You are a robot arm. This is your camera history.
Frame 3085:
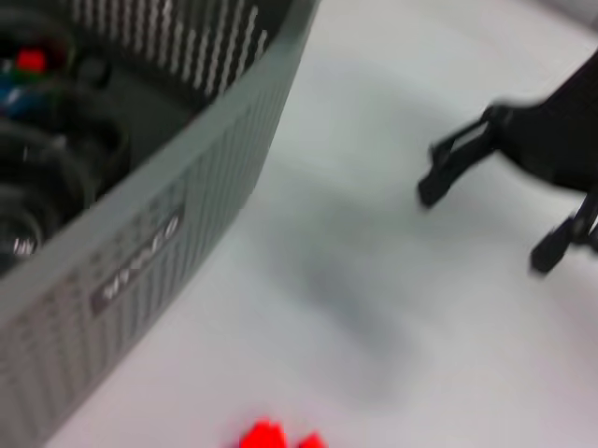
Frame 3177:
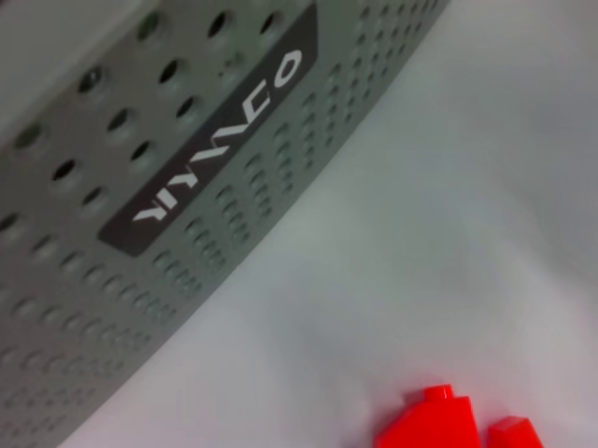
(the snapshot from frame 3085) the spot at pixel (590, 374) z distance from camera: 0.38 m
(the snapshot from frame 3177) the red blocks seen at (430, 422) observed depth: 0.18 m
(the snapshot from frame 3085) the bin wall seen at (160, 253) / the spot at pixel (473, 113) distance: 0.38 m
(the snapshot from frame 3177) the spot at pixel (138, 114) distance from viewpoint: 0.08 m
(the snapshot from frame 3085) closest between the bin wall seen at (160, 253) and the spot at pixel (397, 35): the bin wall seen at (160, 253)
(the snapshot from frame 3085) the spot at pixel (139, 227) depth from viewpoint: 0.21 m
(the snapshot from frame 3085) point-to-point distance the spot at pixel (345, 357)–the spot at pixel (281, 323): 0.04 m
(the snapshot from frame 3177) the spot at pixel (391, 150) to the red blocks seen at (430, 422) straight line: 0.10 m
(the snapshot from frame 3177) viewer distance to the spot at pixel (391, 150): 0.22 m
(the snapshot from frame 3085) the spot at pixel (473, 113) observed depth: 0.53 m
